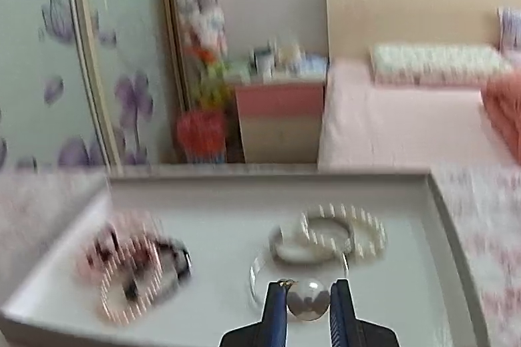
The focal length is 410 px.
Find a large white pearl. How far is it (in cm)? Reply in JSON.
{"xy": [307, 298], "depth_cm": 11.8}
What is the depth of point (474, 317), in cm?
21.6
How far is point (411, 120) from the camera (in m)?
1.384
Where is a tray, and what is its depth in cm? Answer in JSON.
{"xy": [418, 289], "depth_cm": 27.5}
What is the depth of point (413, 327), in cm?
24.5
